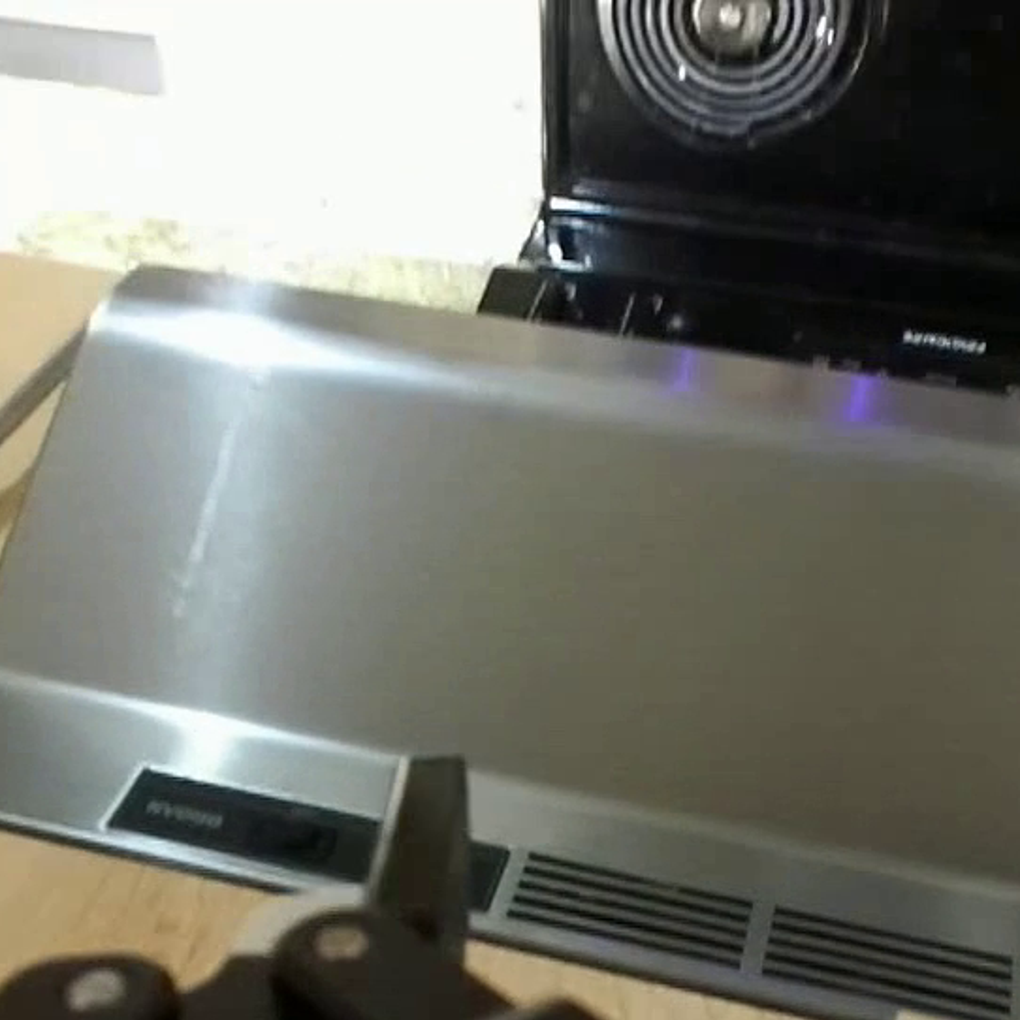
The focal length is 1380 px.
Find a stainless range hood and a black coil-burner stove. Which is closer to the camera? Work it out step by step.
Stainless range hood: at (844, 637), depth ≈ 47.1 cm
Black coil-burner stove: at (817, 153), depth ≈ 117.2 cm
Compare the depths: 47.1 < 117.2
Answer: stainless range hood
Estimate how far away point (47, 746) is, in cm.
53.3
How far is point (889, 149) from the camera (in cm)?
115.9
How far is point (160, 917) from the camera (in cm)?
48.5
